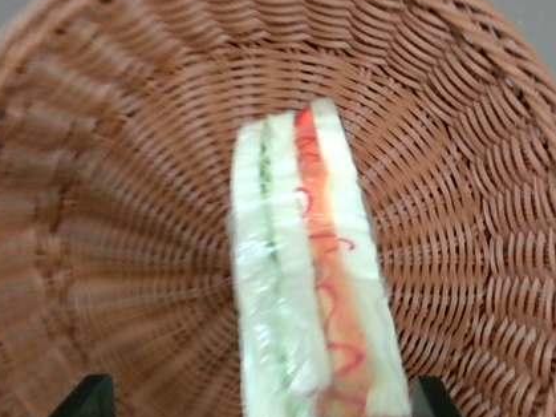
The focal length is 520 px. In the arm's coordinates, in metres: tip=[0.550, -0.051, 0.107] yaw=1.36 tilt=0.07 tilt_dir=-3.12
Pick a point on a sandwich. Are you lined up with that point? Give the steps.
Sandwich: pixel (305, 307)
Where the gripper would land: (268, 384)
Gap right in the image ≈ 0.012 m
Gap up in the image ≈ 0.024 m
Image right, in the arm's axes = (cos(yaw), sin(yaw)) = (cos(1.36), sin(1.36)) = (0.209, 0.978)
Image up, in the arm's axes = (-sin(yaw), cos(yaw)) = (-0.978, 0.209)
Move = gap right · image right + gap up · image up = 0.012 · (0.209, 0.978) + 0.024 · (-0.978, 0.209) = (-0.021, 0.017) m
Goal = tip + move = (0.550, -0.051) + (-0.021, 0.017) = (0.529, -0.034) m
Distance to move = √((-0.021)² + 0.017²) = 0.027 m
Lined up (within 0.02 m)? 0.027 ≥ 0.02, so no
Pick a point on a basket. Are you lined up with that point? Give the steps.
Basket: pixel (78, 160)
Where the gripper would land: (268, 384)
Gap right in the image ≈ -0.100 m
Gap up in the image ≈ 0.074 m
Image right, in the arm's axes = (cos(yaw), sin(yaw)) = (cos(1.36), sin(1.36)) = (0.209, 0.978)
Image up, in the arm's axes = (-sin(yaw), cos(yaw)) = (-0.978, 0.209)
Move = gap right · image right + gap up · image up = -0.100 · (0.209, 0.978) + 0.074 · (-0.978, 0.209) = (-0.093, -0.082) m
Goal = tip + move = (0.550, -0.051) + (-0.093, -0.082) = (0.457, -0.133) m
Distance to move = √((-0.093)² + (-0.082)²) = 0.124 m
Lined up (within 0.02 m)? 0.124 ≥ 0.02, so no
